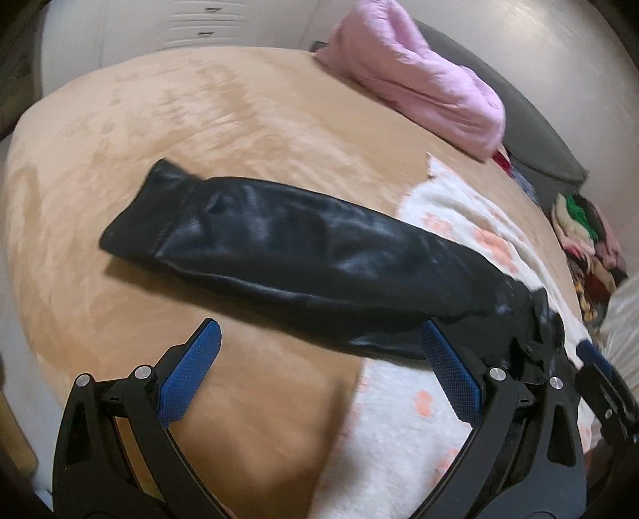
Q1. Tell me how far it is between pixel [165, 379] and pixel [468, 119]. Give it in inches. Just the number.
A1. 39.2

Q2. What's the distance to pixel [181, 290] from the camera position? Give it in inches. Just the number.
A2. 5.9

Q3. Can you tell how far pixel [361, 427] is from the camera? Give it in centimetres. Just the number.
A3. 13.7

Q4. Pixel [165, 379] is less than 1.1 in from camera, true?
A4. No

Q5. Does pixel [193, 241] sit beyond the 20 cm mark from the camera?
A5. No

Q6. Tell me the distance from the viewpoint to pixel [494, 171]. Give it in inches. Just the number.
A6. 38.0

